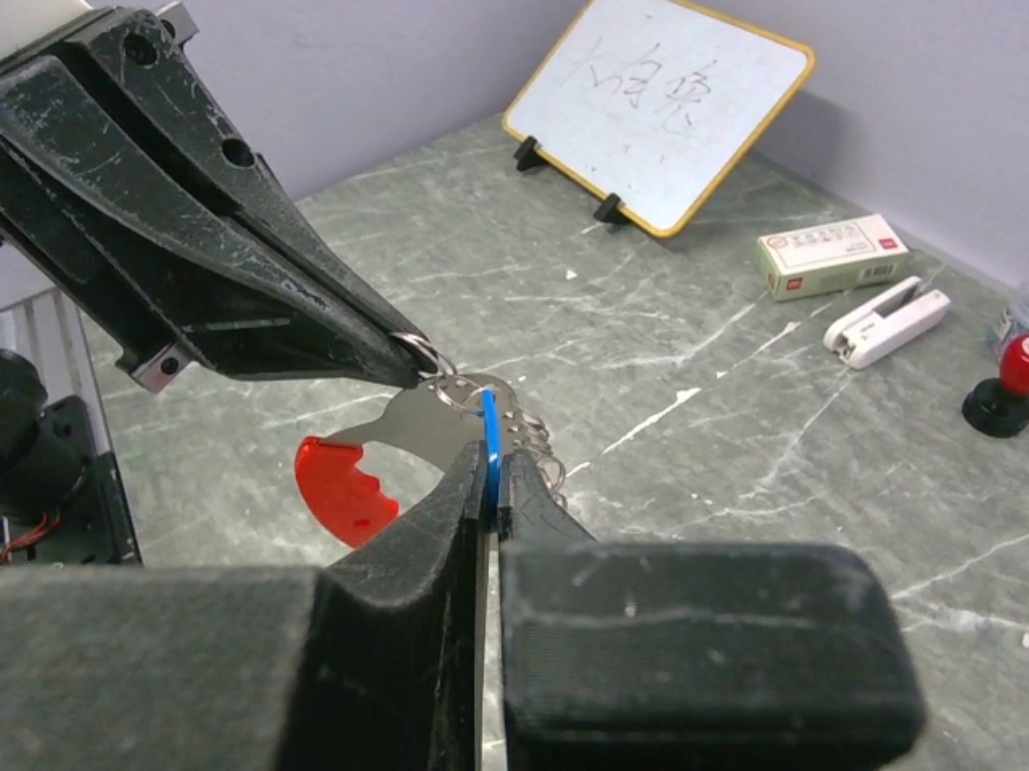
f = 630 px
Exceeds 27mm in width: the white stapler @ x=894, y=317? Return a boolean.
true
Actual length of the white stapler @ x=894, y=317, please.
around 99mm
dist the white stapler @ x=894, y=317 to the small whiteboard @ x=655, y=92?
around 327mm
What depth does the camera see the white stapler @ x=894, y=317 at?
around 501mm
